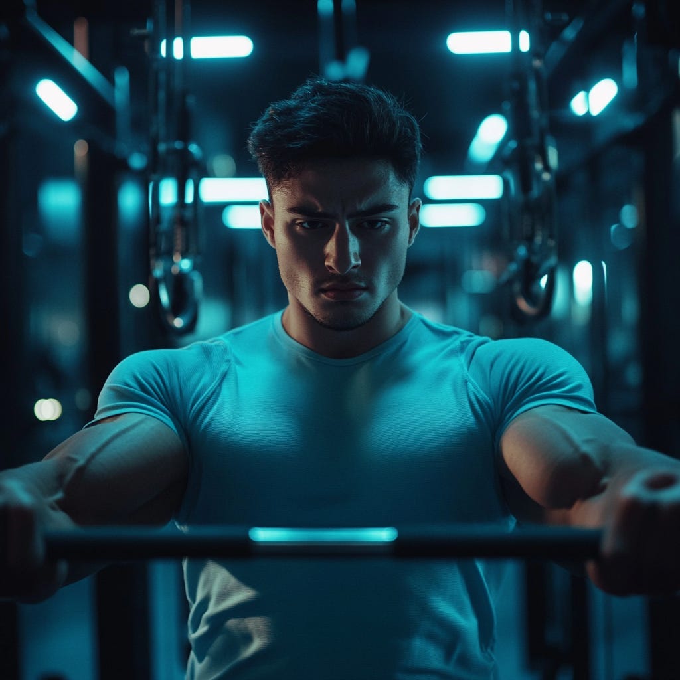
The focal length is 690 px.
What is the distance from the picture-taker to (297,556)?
805 mm

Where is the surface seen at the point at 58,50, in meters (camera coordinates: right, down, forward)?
(-1.01, -1.04, 2.48)

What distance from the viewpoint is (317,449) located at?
51.1 inches

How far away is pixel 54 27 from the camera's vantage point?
2797 millimetres

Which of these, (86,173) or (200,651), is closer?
(200,651)

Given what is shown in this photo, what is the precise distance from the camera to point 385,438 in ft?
4.27

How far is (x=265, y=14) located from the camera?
8.23ft

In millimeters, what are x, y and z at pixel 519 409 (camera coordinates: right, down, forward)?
(321, 124, 1239)

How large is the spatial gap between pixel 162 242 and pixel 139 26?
97 centimetres

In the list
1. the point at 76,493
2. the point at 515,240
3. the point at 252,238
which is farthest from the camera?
the point at 252,238

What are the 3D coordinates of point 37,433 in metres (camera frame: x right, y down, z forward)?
(-1.66, 0.51, 3.81)

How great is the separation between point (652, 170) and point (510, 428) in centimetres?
186

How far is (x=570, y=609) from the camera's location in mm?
2771

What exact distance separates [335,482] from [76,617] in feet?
11.6

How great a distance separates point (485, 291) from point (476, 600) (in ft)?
22.8

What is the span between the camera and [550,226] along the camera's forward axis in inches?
77.5

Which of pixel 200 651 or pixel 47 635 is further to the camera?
pixel 47 635

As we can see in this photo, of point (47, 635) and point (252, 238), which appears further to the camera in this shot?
point (252, 238)

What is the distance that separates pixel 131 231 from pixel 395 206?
206 centimetres

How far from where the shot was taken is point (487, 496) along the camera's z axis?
130cm

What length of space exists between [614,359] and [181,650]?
4081mm

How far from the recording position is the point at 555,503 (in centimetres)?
109

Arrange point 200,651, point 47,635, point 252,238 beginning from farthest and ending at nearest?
1. point 252,238
2. point 47,635
3. point 200,651
